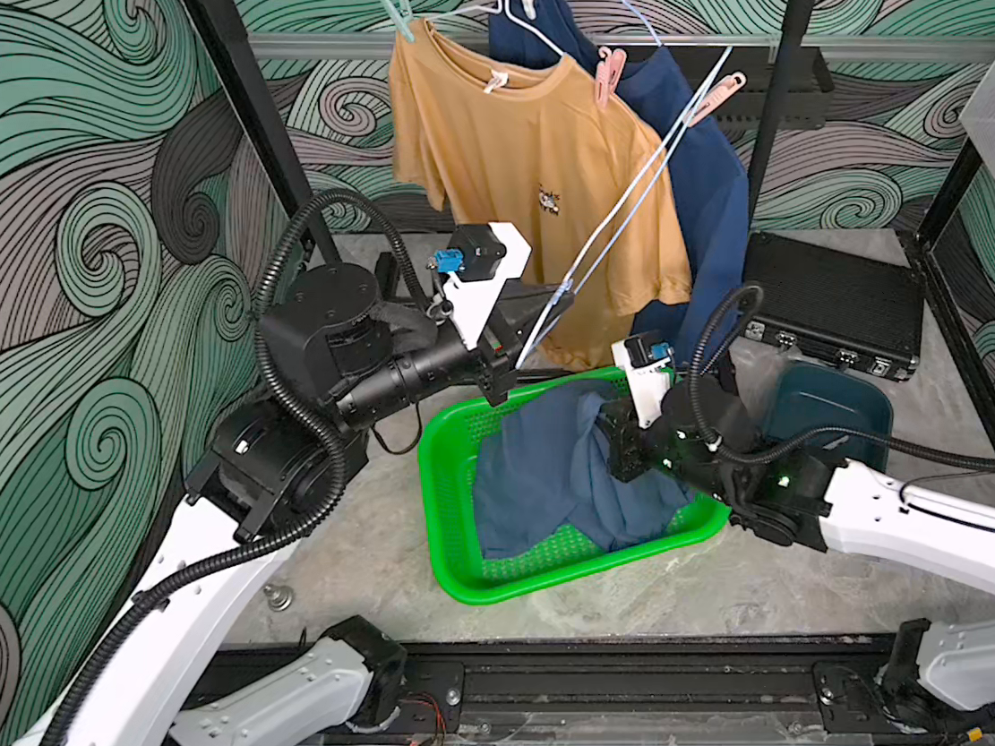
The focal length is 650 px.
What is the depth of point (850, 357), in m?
1.01
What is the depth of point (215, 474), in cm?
40.9
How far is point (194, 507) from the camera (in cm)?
40.4
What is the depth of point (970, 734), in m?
0.70
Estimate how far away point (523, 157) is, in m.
0.75
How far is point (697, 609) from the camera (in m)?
0.82
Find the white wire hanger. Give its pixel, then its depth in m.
(505, 6), 0.629 m
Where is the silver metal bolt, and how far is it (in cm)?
(280, 598), 80.5 cm
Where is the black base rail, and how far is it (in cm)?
(768, 684), 76.4 cm
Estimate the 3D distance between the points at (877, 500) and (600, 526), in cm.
38.7
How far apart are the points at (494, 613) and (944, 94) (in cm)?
102.5
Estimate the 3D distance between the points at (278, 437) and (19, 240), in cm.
45.7
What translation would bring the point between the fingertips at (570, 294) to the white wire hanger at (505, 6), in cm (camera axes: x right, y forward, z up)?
-6.5, 7.9, 27.7
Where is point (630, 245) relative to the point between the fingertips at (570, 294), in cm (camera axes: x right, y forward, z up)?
6.1, 15.4, 5.1
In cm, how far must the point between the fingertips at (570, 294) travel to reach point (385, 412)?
17.5
